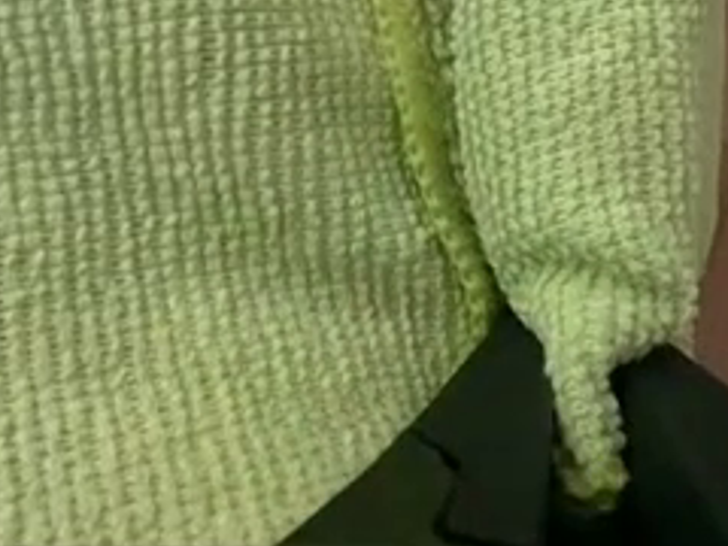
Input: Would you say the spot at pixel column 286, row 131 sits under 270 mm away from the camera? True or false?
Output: true
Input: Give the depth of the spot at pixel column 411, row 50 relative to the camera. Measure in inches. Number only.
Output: 4.5
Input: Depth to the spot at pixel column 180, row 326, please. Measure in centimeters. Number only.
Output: 10.6
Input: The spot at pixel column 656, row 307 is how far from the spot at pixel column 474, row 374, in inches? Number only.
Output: 0.7
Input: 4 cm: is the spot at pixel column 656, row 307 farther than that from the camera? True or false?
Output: true
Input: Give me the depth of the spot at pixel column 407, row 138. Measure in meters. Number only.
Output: 0.114
